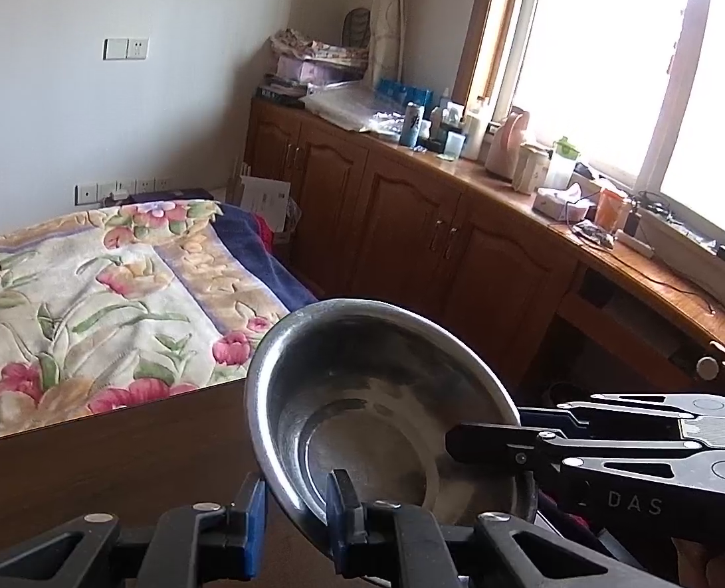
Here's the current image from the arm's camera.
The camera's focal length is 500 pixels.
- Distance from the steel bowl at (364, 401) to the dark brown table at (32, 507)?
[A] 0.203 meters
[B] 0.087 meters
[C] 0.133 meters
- [A]
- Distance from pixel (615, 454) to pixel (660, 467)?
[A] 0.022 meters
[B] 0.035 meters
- [A]
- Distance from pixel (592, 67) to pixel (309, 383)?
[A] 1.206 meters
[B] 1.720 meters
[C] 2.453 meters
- [B]
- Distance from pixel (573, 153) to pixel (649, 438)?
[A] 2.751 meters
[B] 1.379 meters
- [B]
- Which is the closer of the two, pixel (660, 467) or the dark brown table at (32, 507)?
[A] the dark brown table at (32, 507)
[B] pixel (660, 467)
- [B]
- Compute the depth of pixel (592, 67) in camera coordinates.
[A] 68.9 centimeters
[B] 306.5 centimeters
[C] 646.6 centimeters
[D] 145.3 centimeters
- [D]
